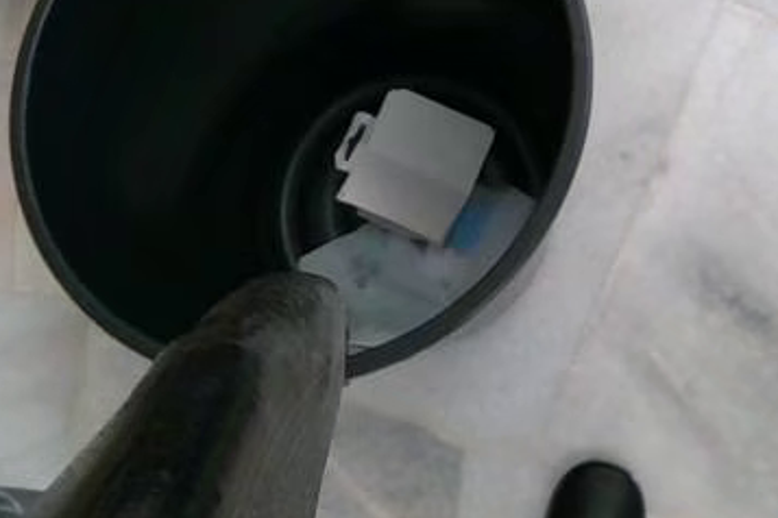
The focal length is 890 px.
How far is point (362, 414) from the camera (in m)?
0.67
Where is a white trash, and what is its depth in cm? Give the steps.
Position in the image: (408, 168)
Edge pixels: (349, 137), (471, 191)
Size in the image = sqrt((471 - 349)^2 + (191 - 137)^2) = 133 px
Actual size: about 10.3 cm
Depth = focal length * actual size / size in the image = 890 * 10.3 / 133 = 68.9 cm
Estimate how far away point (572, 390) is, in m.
0.65
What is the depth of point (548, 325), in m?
0.66
